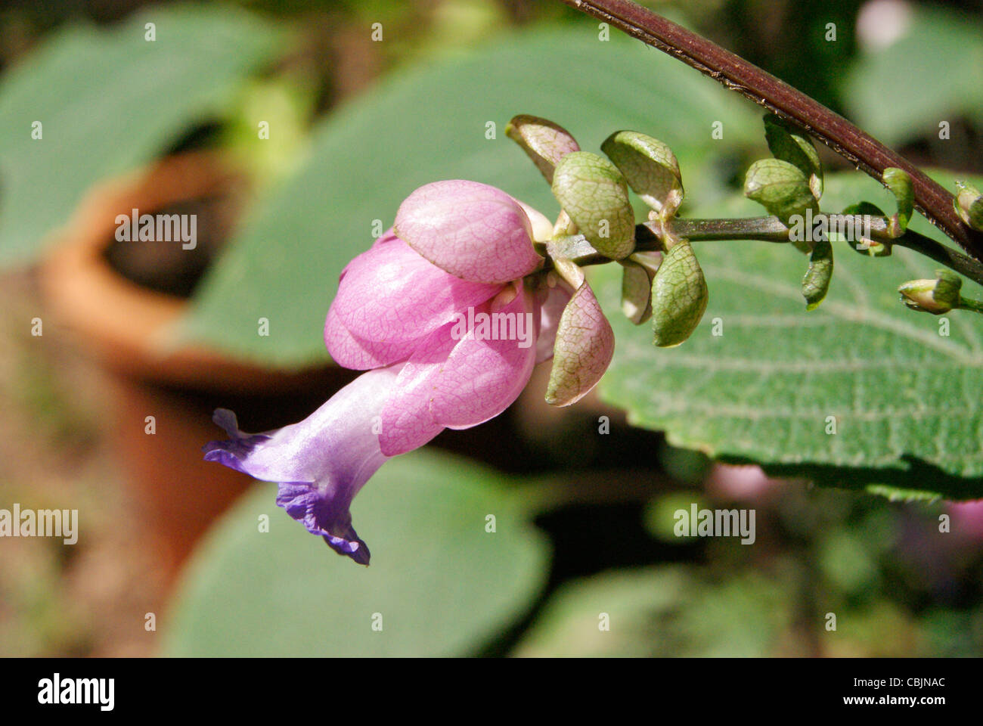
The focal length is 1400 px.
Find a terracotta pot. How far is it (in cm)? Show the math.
Location: (164, 369)
Edges: (111, 183), (212, 519)
Size in the image = √((212 - 111)² + (519 - 183)²) = 351 px
Real size ≈ 13.3 cm
Distance from the camera = focal length · real size / size in the image = 1400 · 13.3 / 351 = 53.0 cm
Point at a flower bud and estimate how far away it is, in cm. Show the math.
Location: (579, 349)
Edges: (566, 405), (589, 284)
Size in the image = √((589 - 566)² + (405 - 284)²) = 123 px
Real size ≈ 1.4 cm
Distance from the camera = focal length · real size / size in the image = 1400 · 1.4 / 123 = 15.9 cm
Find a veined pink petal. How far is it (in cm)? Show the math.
Location: (393, 305)
Edges: (324, 336), (500, 285)
Size in the image = √((500 - 324)² + (336 - 285)²) = 183 px
Real size ≈ 2.1 cm
Distance from the camera = focal length · real size / size in the image = 1400 · 2.1 / 183 = 16.1 cm
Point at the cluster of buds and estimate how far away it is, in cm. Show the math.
Location: (615, 221)
Edges: (534, 116), (691, 333)
Size in the image = √((691 - 534)² + (333 - 116)²) = 268 px
Real size ≈ 3.0 cm
Distance from the camera = focal length · real size / size in the image = 1400 · 3.0 / 268 = 15.7 cm
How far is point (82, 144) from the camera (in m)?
0.474
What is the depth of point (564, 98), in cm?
37.8
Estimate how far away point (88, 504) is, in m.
0.598
